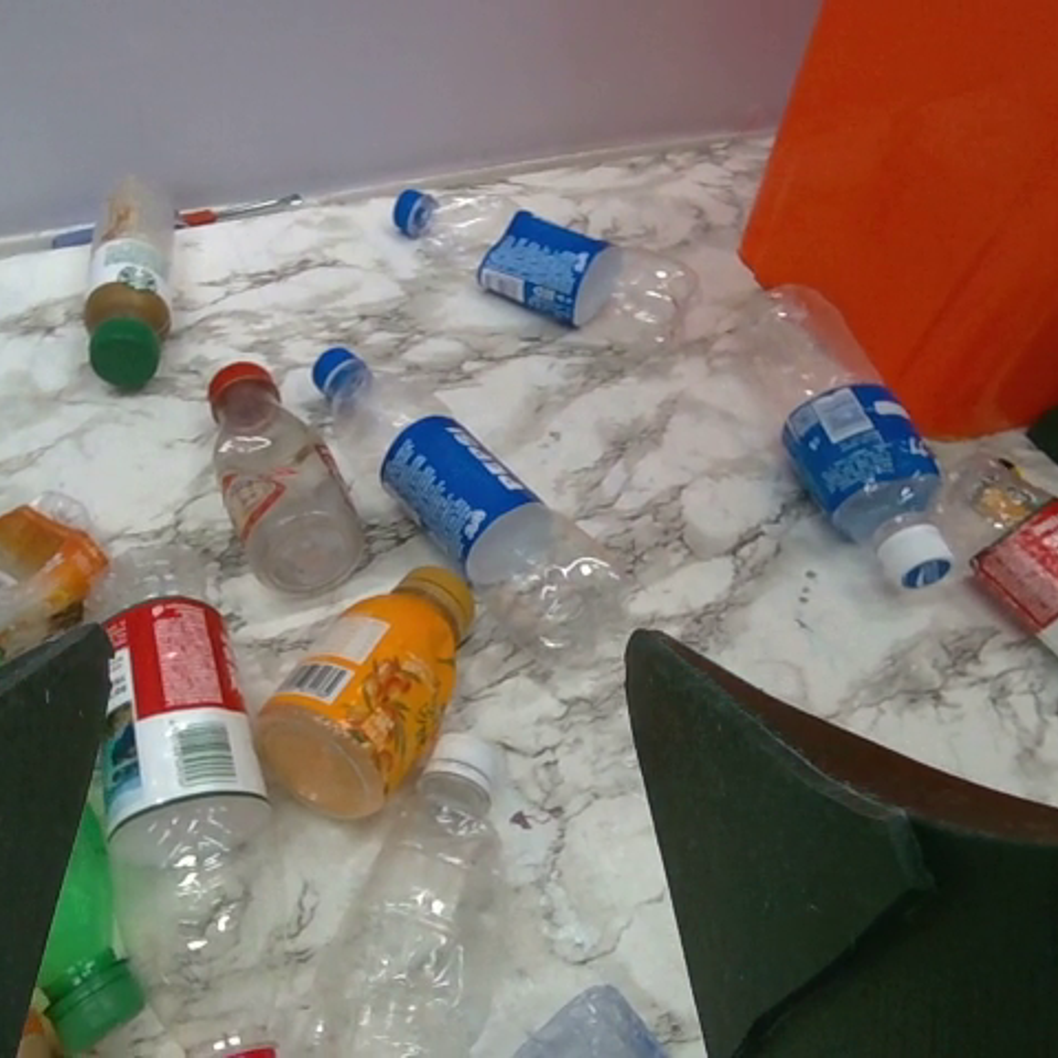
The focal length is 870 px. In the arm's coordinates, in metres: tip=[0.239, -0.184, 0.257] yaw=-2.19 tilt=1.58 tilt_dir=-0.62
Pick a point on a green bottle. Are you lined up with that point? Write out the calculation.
Green bottle: at (93, 990)
Spot straight below the gripper: (340, 986)
Offset right in the image: about -0.086 m
Offset up in the image: about -0.009 m
Image right, in the arm's axes = (cos(yaw), sin(yaw)) = (cos(-2.19), sin(-2.19)) = (-0.580, -0.814)
Image up, in the arm's axes = (-sin(yaw), cos(yaw)) = (0.814, -0.580)
Move = offset right * image right + offset up * image up = -0.086 * (-0.580, -0.814) + (-0.009) * (0.814, -0.580) = (0.043, 0.075) m
New position = tip + move = (0.239, -0.184) + (0.043, 0.075) = (0.282, -0.109) m
Distance to move = sqrt(0.043^2 + 0.075^2) = 0.086 m
Lined up (within 0.02 m)? 0.086 >= 0.02, so no
